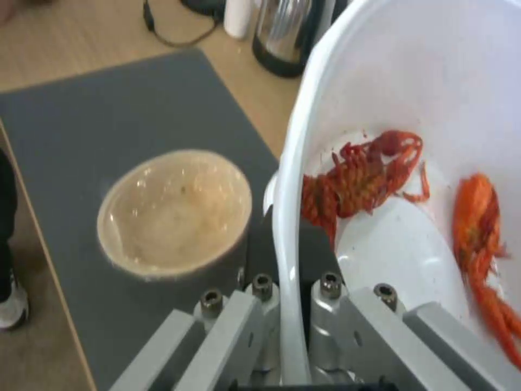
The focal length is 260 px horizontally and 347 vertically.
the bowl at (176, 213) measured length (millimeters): 211
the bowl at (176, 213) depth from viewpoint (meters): 0.423
